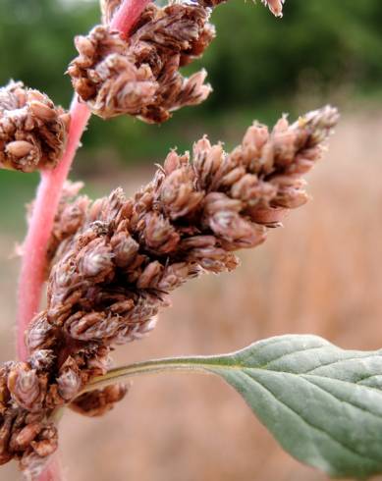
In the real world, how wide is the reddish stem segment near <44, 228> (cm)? about 0.2 centimetres
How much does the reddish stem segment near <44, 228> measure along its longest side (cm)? about 2.3 centimetres
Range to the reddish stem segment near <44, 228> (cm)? about 8.6 centimetres
